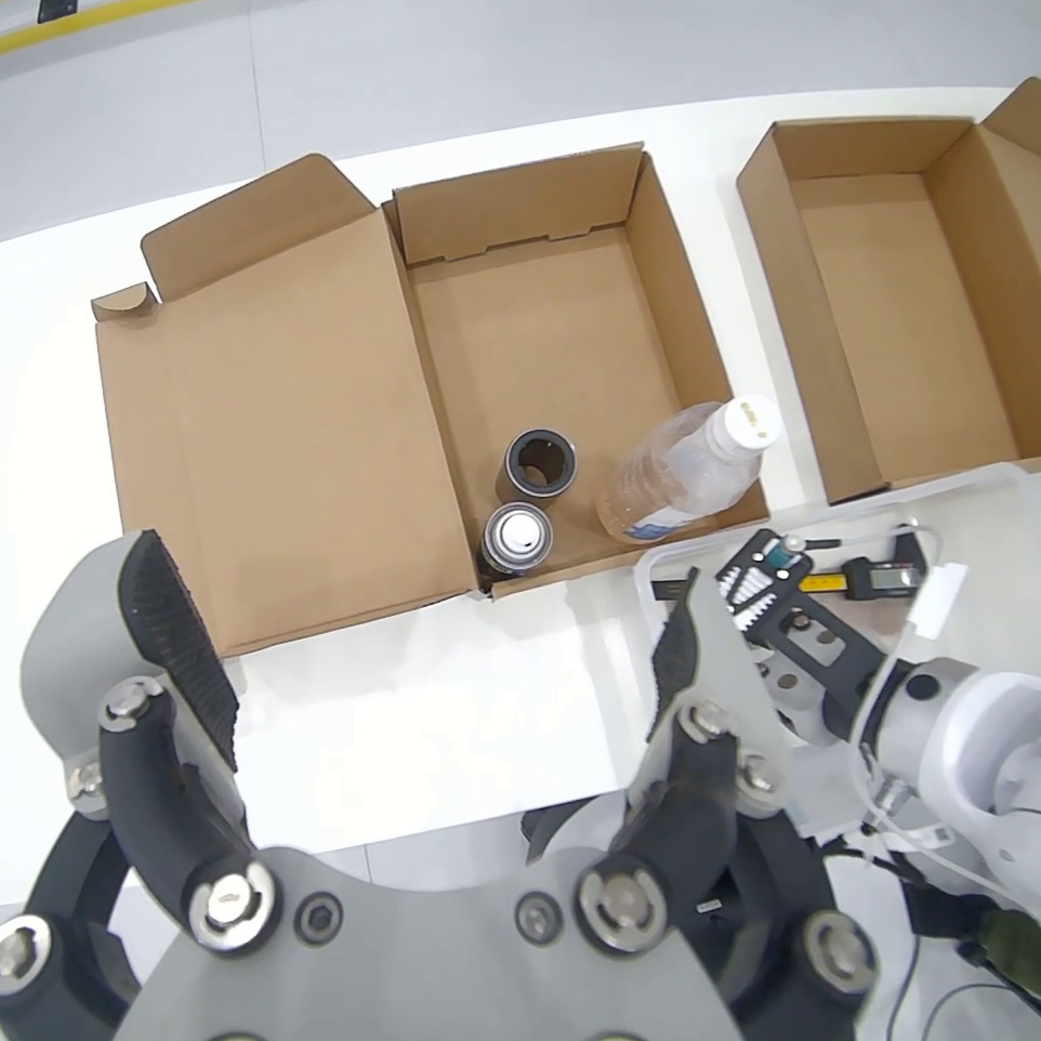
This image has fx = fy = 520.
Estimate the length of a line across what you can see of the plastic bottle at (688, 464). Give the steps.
Physical size ≈ 6.1 cm
Edge pixels: (667, 421), (713, 513)
Apparent size = √((713 - 667)² + (513 - 421)²) = 103 px
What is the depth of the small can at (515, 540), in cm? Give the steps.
Physical size ≈ 4.8 cm
Edge pixels: (515, 502), (515, 577)
Apparent size = 577 - 502 = 75 px
Distance = focal length × physical size / apparent size = 520 × 4.8 / 75 = 33.3 cm
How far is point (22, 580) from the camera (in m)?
0.431
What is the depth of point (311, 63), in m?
1.401
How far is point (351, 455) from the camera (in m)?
0.385
